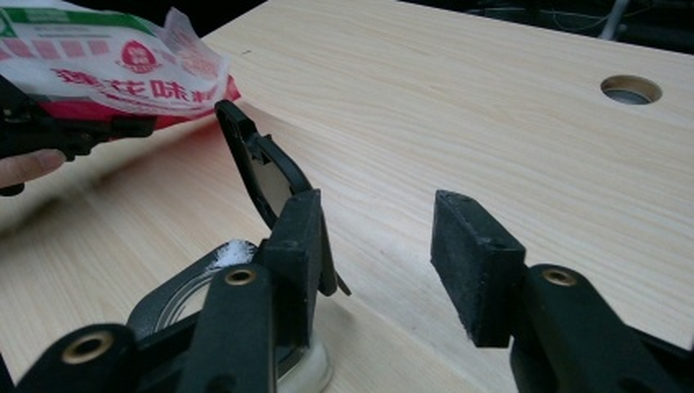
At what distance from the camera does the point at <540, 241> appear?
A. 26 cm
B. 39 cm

A. 26 cm

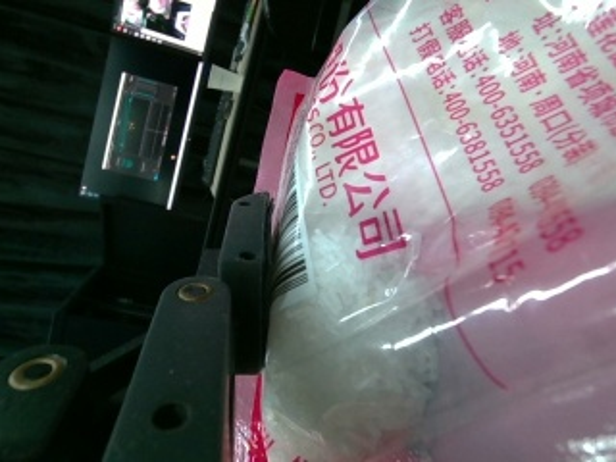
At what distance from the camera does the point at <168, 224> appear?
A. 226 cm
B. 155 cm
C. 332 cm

B. 155 cm

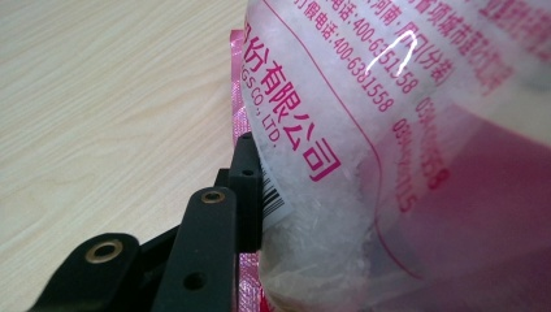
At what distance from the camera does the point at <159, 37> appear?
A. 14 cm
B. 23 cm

B. 23 cm

